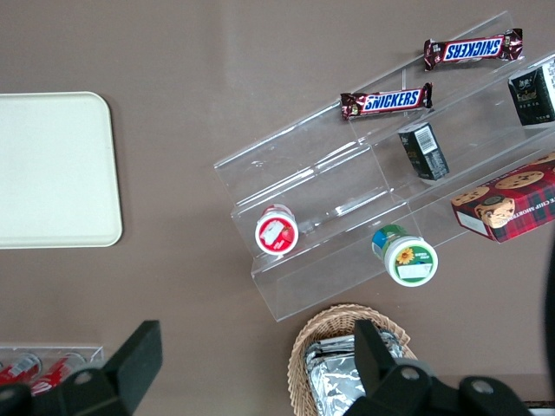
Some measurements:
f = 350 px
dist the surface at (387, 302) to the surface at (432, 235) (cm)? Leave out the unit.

16.9

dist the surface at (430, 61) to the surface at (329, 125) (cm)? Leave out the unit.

16.7

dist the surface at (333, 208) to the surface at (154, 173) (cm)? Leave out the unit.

29.8

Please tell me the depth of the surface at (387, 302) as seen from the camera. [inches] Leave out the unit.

23.6

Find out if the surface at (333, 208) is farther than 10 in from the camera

yes

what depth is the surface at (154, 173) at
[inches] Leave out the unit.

22.2

